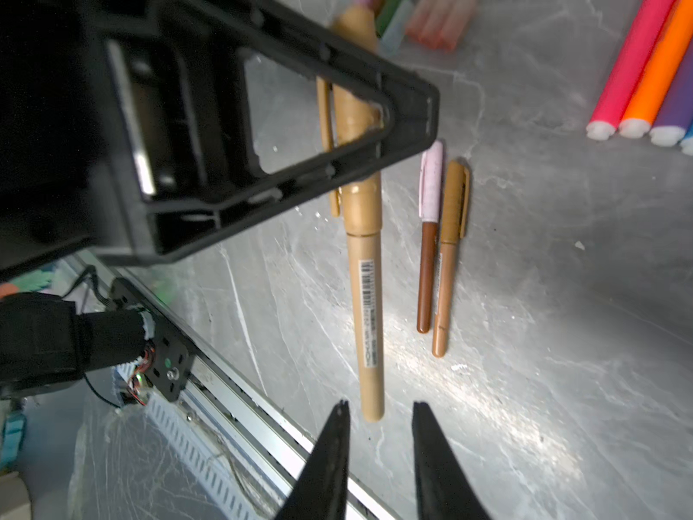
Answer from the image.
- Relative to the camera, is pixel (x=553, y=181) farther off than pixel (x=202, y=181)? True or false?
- true
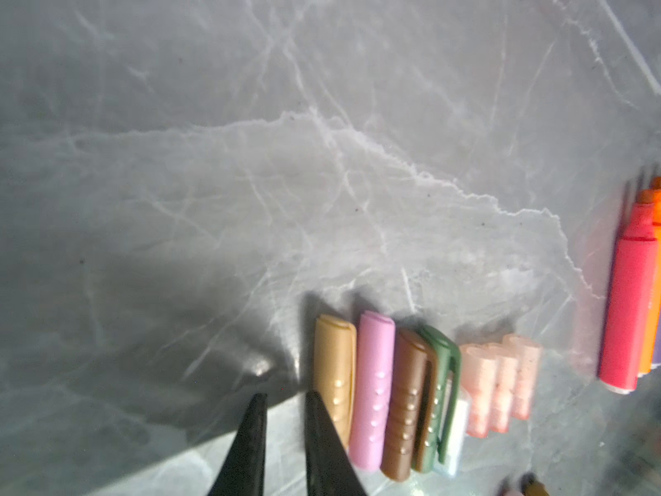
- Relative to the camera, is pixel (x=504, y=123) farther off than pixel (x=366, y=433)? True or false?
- true
